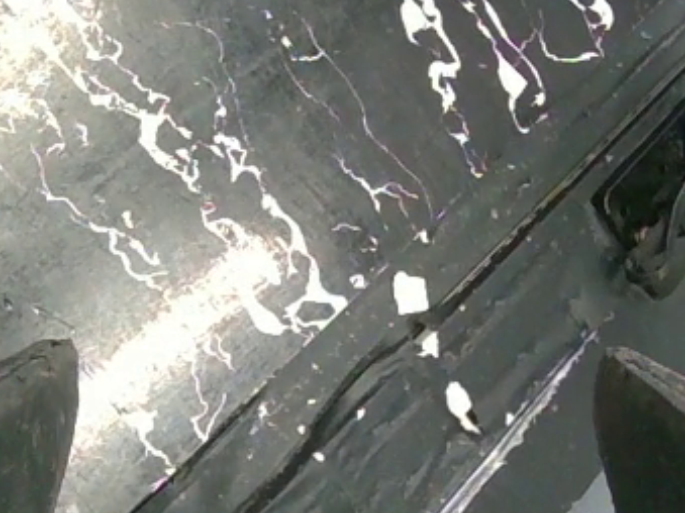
### Checking: how far is the spot at (467, 457) from my camera right now? No need to be exact.
16 in

### What's nearer the camera in this picture, the spot at (1, 314) or the spot at (522, 31)?
the spot at (1, 314)

### Compute the depth of the spot at (182, 239) in camera coordinates. No need to be exact.
13 in

### Tell me how far into the scene the spot at (3, 142) sits, measured from the camera. No need to be exact.
12 in

### Tell me: the spot at (182, 130) or the spot at (645, 211), which is nearer the camera?
the spot at (182, 130)

